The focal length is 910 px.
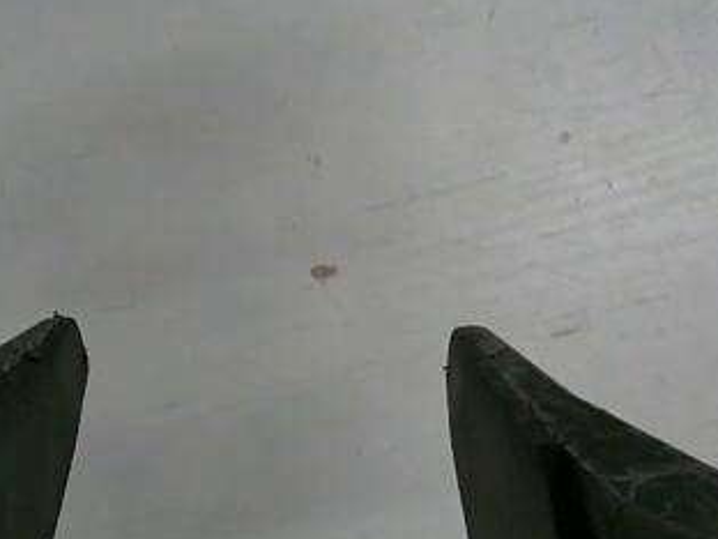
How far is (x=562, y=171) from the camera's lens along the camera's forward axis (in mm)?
237

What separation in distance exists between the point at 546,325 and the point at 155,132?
0.117 metres

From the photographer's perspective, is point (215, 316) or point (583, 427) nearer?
point (583, 427)

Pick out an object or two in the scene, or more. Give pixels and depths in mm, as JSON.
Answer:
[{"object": "table", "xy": [150, 143], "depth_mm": 232}]

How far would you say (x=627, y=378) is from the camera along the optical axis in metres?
0.255

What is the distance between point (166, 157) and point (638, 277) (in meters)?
0.129

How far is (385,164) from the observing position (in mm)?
235

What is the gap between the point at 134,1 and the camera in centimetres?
22.1

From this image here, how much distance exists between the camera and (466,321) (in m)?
0.249

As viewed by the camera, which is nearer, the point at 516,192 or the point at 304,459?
the point at 516,192

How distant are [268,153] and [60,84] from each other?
0.056 meters

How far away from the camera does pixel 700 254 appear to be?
244 mm

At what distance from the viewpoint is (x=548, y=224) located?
9.49 inches

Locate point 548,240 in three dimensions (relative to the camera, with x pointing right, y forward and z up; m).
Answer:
(0.050, 0.242, 0.008)

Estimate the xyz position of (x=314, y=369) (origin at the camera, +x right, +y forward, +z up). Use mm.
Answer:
(-13, 252, -28)

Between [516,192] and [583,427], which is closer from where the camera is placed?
[583,427]

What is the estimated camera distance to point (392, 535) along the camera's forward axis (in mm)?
268
